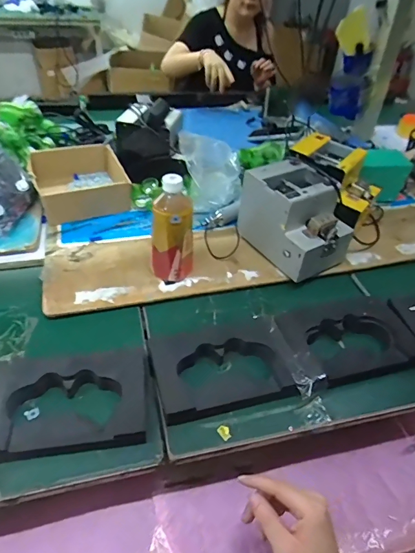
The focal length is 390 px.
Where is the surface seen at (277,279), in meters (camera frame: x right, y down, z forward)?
(0.128, 0.005, 0.706)

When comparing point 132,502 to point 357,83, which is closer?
point 132,502

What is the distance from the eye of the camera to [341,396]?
54.8 cm

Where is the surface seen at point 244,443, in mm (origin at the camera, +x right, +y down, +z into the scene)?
(48, 215, 499)

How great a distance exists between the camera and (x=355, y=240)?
2.542 feet

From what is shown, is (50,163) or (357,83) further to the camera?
(357,83)

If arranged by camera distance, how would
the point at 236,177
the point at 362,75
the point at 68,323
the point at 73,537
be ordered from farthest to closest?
the point at 362,75, the point at 236,177, the point at 68,323, the point at 73,537

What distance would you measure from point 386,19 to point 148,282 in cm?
95.4

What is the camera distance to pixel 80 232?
785 mm

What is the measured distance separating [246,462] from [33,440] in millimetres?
294

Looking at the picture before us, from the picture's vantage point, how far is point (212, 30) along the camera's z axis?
4.951 ft

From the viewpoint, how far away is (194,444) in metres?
0.55

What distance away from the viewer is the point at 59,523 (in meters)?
0.50

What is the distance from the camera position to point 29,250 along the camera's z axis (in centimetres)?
73.2

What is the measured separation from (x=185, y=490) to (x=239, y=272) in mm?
366

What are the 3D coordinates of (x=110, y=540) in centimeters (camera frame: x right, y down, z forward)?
(-12.2, 33.4, 49.0)

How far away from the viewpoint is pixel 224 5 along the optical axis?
1435mm

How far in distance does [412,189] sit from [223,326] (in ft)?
2.34

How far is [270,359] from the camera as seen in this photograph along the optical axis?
0.56 metres

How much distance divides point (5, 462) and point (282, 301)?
18.46 inches

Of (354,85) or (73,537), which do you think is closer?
(73,537)

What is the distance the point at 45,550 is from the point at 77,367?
222 millimetres

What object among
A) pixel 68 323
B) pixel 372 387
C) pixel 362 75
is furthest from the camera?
pixel 362 75
